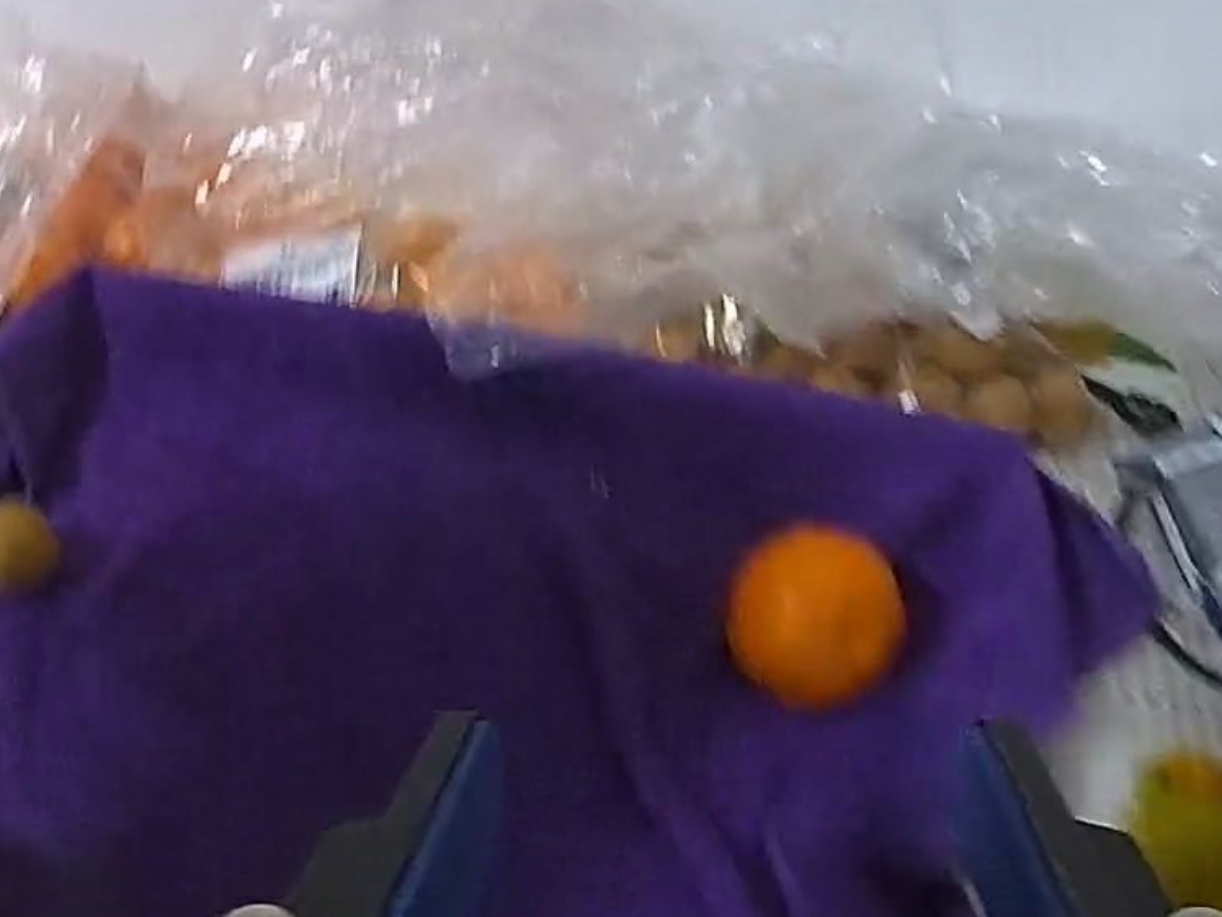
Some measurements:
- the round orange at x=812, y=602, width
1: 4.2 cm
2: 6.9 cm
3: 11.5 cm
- 1
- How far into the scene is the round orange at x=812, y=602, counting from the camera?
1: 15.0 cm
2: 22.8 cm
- 2
